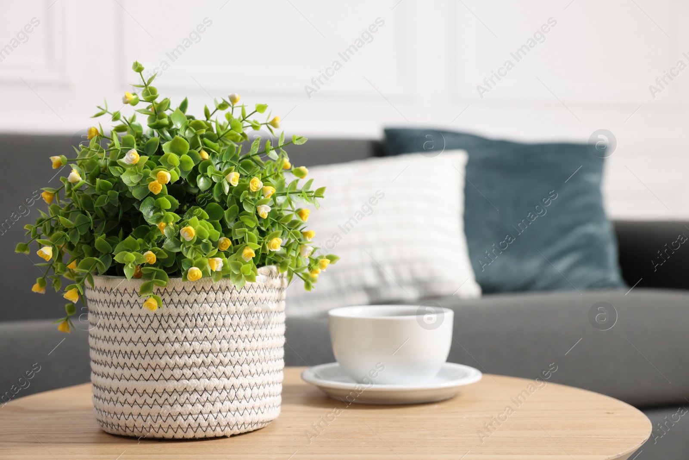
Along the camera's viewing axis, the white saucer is 2.7 ft out.
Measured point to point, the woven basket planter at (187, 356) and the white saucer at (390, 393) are 0.6 ft apart.
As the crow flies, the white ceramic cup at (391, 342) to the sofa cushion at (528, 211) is 3.0 ft.
